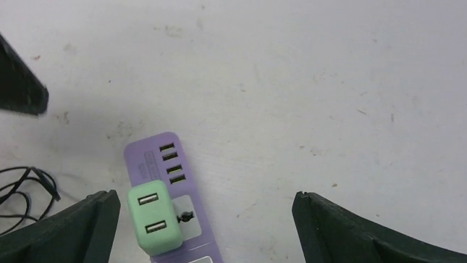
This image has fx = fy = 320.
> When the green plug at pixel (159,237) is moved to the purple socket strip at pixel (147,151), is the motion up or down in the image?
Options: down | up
up
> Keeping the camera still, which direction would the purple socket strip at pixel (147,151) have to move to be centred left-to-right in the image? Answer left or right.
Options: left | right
right
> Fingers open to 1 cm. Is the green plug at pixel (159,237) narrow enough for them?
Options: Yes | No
No
